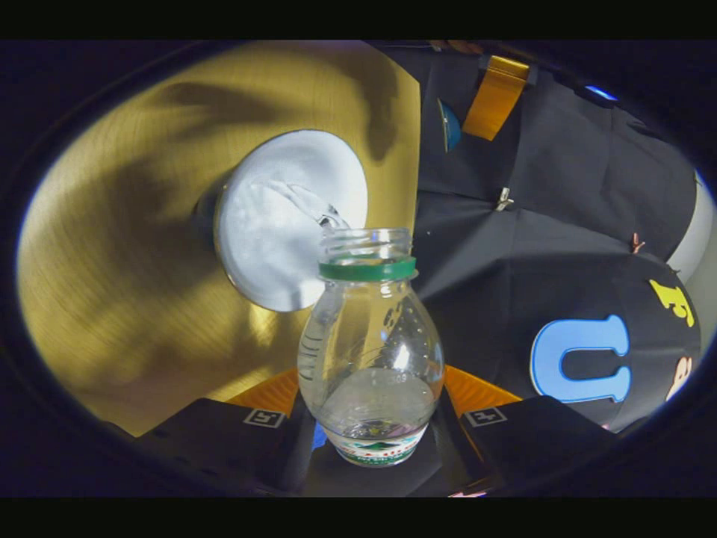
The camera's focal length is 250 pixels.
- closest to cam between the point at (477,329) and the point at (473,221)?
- Pretty sure it's the point at (477,329).
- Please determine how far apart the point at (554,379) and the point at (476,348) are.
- About 204 millimeters apart.
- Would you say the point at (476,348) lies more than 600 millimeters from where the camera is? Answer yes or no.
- No.
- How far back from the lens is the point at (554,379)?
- About 303 millimeters.
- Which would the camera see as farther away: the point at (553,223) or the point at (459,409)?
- the point at (553,223)
